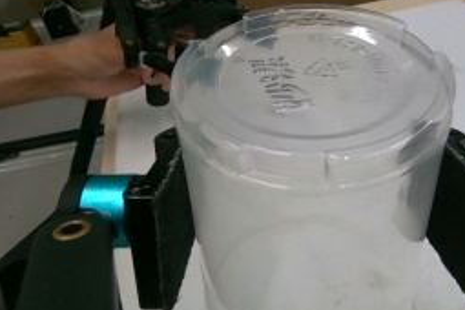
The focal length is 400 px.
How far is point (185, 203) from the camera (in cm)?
9.1
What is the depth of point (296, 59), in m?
0.09
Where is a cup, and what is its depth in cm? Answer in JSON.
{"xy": [312, 179], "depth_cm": 6.8}
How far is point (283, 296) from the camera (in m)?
0.09
